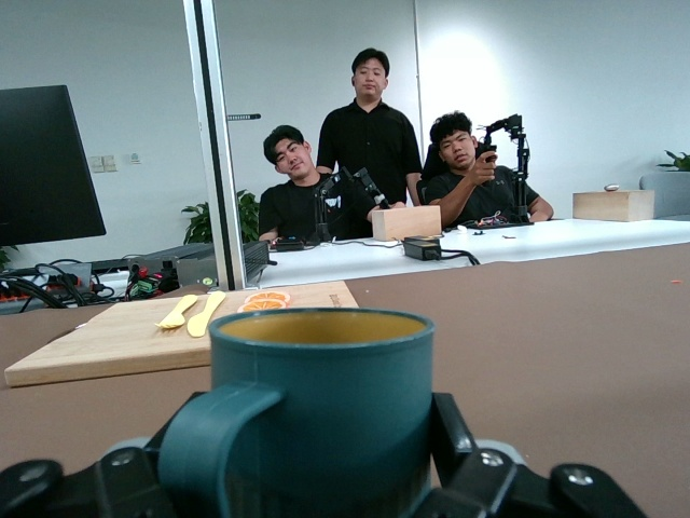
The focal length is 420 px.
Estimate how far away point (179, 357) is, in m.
0.378
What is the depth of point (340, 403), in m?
0.108
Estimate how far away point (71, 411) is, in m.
0.310
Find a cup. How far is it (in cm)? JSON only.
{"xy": [309, 426], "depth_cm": 10.7}
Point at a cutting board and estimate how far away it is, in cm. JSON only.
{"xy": [121, 340], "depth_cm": 42.1}
